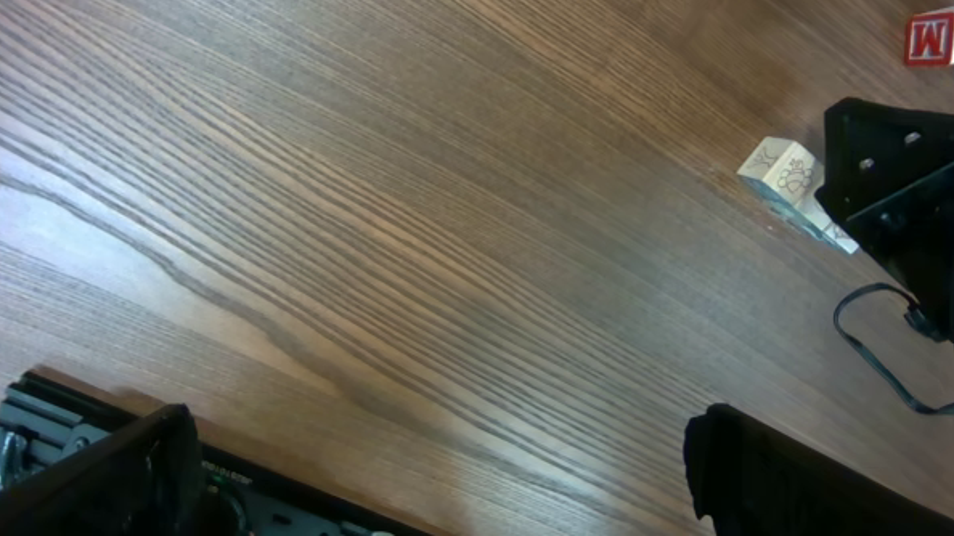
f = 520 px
Question: In gripper terms, how much left/right and up/down until the tool tip points at the red-rimmed cube?
(a) right 29.5 cm and down 4.4 cm (b) left 29.5 cm and up 4.4 cm (c) right 29.5 cm and up 4.4 cm (d) left 29.5 cm and down 4.4 cm
Answer: c

Question: How far ahead along the tool axis is the red-rimmed cube from the TCP?
(a) 49.1 cm (b) 26.7 cm
Answer: b

